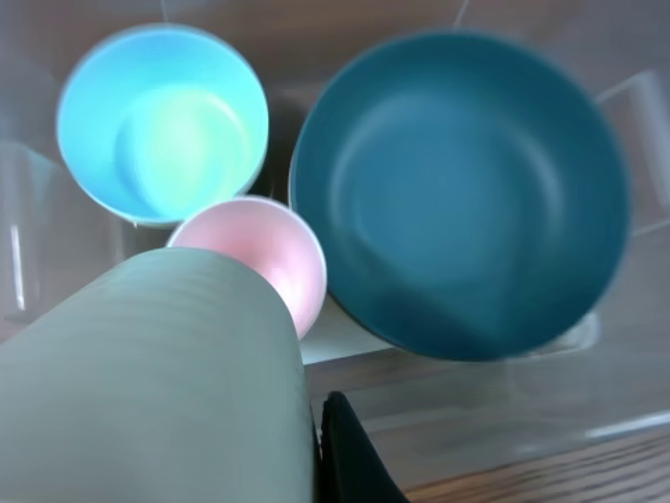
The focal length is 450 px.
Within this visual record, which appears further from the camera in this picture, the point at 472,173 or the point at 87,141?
the point at 472,173

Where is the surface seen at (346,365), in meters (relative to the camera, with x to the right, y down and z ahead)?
(0.008, 0.078, 0.312)

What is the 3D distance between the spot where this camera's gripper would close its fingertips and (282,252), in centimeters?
13.2

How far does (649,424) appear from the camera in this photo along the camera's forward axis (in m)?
0.330

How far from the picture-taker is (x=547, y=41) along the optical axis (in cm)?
37.7

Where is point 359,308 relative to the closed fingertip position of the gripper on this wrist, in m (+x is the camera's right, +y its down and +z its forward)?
(0.018, -0.001, 0.166)

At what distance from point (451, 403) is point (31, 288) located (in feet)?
0.979

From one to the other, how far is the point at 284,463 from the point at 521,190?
11.42 inches

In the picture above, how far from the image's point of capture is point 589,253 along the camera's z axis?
0.277 meters

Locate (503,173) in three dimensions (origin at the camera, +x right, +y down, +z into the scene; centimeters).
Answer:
(11.5, -5.3, 31.5)

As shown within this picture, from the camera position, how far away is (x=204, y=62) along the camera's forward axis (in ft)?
0.918

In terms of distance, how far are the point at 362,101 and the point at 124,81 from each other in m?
0.150

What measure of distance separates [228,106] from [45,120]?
141 millimetres

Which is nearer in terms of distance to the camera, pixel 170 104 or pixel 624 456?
pixel 170 104

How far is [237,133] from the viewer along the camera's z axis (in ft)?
0.980

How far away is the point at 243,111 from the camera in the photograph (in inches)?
11.42

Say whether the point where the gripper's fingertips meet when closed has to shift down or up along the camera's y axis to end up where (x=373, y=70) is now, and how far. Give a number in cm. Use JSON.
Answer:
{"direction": "up", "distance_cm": 14.6}

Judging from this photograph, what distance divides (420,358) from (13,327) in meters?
0.277

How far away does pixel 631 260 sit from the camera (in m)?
0.351

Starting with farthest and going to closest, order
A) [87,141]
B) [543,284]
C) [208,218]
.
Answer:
1. [543,284]
2. [87,141]
3. [208,218]

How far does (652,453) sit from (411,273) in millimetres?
220

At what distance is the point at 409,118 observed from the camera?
1.021 ft

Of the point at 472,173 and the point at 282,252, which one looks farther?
the point at 472,173

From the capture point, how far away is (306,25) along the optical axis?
355 mm

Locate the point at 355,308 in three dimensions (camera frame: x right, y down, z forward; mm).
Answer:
(11, 32, 258)

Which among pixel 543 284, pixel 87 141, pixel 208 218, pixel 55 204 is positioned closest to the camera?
pixel 208 218

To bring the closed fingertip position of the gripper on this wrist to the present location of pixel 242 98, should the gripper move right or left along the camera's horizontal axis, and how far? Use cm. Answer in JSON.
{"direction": "left", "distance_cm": 5.4}
